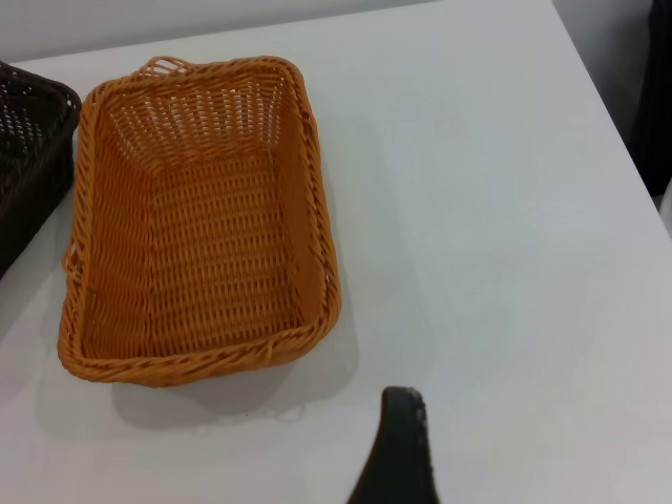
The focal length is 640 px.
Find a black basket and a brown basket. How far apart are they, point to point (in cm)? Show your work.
Black basket: at (47, 170), depth ≈ 54.9 cm
Brown basket: at (200, 261), depth ≈ 53.1 cm
Difference across the image ≈ 15.4 cm
Depth difference = 54.9 - 53.1 = 1.8 cm
Total distance = √(difference across the image² + depth difference²) = √(15.4² + 1.8²) = 15.5 cm
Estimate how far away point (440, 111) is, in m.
0.583
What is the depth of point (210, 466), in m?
0.431
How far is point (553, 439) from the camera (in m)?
0.423
